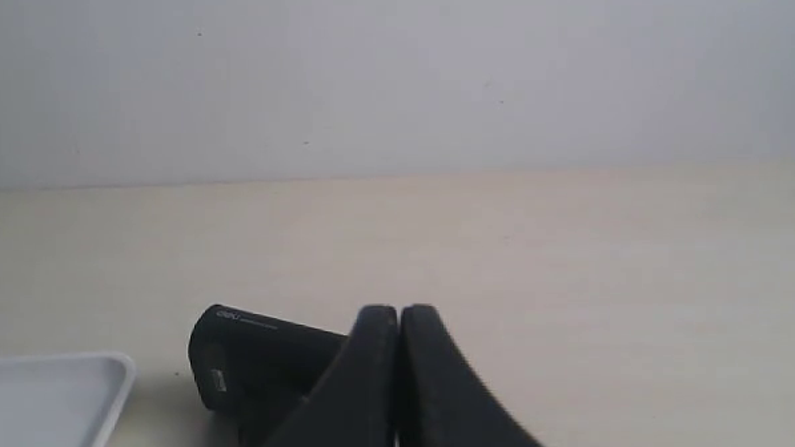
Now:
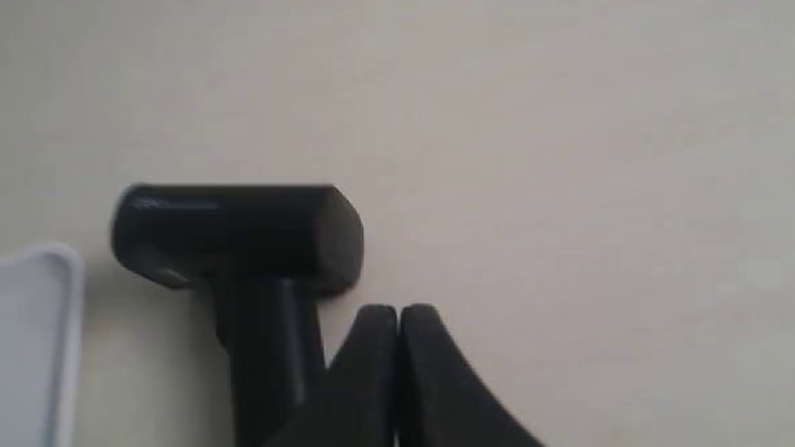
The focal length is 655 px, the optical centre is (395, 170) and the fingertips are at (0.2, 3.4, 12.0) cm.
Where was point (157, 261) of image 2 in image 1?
[216, 362]
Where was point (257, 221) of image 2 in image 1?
[303, 341]
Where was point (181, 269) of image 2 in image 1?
[228, 378]
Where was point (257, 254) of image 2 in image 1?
[294, 366]
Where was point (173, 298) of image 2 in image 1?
[198, 417]
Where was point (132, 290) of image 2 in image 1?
[167, 404]
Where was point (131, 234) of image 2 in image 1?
[206, 334]
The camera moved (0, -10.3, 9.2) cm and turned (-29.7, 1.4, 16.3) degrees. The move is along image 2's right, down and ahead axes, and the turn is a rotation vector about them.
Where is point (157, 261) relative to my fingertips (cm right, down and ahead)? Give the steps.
In image 1: (216, 362)
Lens distortion: small
Corrected for the turn = (216, 362) rotated by (29.7, -1.4, -16.3) degrees = (216, 64)
Disparity in y = 64 - 261 = -197 px
Pixels from centre = 64 - 170 = -106 px
Depth = (focal length * move down - pixels from centre * move ahead) / disparity = (655 * (-10.3) - (-106) * 9.2) / (-197) = (-6746.5 - (-975.2)) / (-197) = -5771.3 / (-197) = 29.3 cm
Right of the camera ≈ -10.5 cm
Down from the camera ≈ 4.0 cm
From the fingertips = (right, down, depth) - fingertips = (-10.5, 4.0, 29.3) - (0.2, 3.4, 12.0) = (-10.7, 0.6, 17.3) cm
Would closing now pinch that exact spot? no
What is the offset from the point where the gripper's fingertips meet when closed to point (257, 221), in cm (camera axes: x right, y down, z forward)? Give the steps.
In image 1: (303, 341)
Lens distortion: small
Corrected for the turn = (303, 341) rotated by (29.7, -1.4, -16.3) degrees = (290, 20)
Disparity in y = 20 - 221 = -201 px
Pixels from centre = 20 - 170 = -150 px
Depth = (focal length * move down - pixels from centre * move ahead) / disparity = (655 * (-10.3) - (-150) * 9.2) / (-201) = (-6746.5 - (-1380)) / (-201) = -5366.5 / (-201) = 26.7 cm
Right of the camera = (x - centre x) * depth / focal length = (257 - 395) * 26.7 / 655 = -5.6 cm
Down from the camera = (y - centre y) * depth / focal length = (221 - 170) * 26.7 / 655 = 2.1 cm
From the fingertips = (right, down, depth) - fingertips = (-5.6, 2.1, 26.7) - (0.2, 3.4, 12.0) = (-5.8, -1.3, 14.7) cm
Would closing now pinch that exact spot? no
